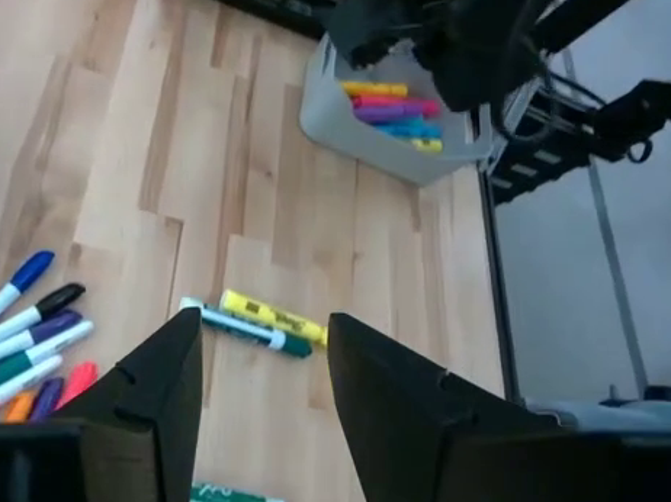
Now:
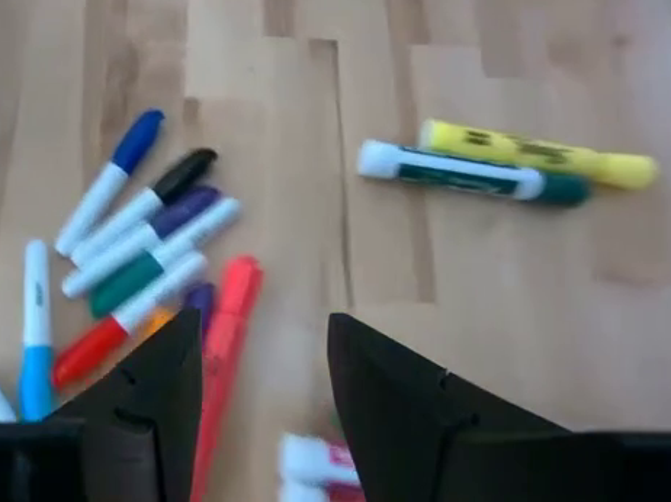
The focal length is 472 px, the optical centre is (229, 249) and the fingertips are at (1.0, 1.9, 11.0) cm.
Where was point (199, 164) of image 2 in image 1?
[72, 294]
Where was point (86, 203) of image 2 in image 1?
out of view
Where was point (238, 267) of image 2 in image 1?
[83, 369]
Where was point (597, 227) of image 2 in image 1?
[314, 372]
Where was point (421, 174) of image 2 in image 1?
[215, 325]
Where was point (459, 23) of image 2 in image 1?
[264, 225]
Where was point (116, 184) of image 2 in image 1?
[10, 299]
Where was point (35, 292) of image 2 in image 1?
out of view
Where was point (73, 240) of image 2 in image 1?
out of view
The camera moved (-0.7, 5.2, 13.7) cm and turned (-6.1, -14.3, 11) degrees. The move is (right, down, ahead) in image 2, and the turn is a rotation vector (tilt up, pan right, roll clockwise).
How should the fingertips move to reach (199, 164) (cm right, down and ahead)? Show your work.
In image 1: (72, 294)
Lens distortion: small
With the camera's turn undone = (72, 294) rotated by (6.1, 14.3, -11) degrees = (201, 259)
Disparity in y = 259 - 164 = 95 px
Pixels from centre = 259 - 249 = 10 px
Depth = (focal length · move down - pixels from centre · move ahead) / disparity = (472 · 5.2 - 10 · 13.7) / 95 = (2454.4 - 137) / 95 = 2317.4 / 95 = 24.4 cm
Right of the camera = (x - centre x) · depth / focal length = (199 - 229) · 24.4 / 472 = -1.6 cm
Down from the camera = (y - centre y) · depth / focal length = (164 - 249) · 24.4 / 472 = -4.4 cm
From the fingertips = (right, down, depth) - fingertips = (-1.6, -4.4, 24.4) - (1.0, 1.9, 11.0) = (-2.6, -6.3, 13.4) cm
If I closed now, would that point be between the fingertips? no
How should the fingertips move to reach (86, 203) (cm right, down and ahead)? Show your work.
In image 1: out of view, so can't triangulate
Depth ≈ 22.8 cm
Right of the camera = (x - centre x) · depth / focal length = (86 - 229) · 22.8 / 472 = -6.9 cm
Down from the camera = (y - centre y) · depth / focal length = (203 - 249) · 22.8 / 472 = -2.2 cm
From the fingertips = (right, down, depth) - fingertips = (-6.9, -2.2, 22.8) - (1.0, 1.9, 11.0) = (-7.9, -4.1, 11.8) cm
If I closed now, would that point be between the fingertips? no
